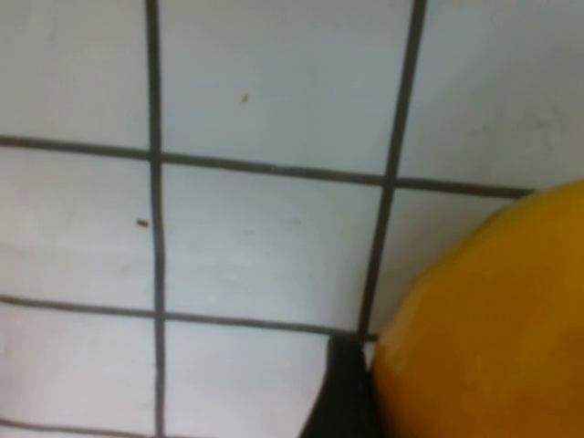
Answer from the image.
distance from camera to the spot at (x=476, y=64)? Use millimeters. 96 millimeters or so.
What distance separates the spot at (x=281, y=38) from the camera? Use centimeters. 9 centimeters.
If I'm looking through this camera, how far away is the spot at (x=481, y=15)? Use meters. The camera is 0.09 meters from the spot at (x=481, y=15).
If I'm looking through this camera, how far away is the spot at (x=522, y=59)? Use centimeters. 10 centimeters, roughly.
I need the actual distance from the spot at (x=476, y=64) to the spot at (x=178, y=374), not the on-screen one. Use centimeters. The distance is about 9 centimeters.
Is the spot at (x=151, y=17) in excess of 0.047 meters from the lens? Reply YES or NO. YES
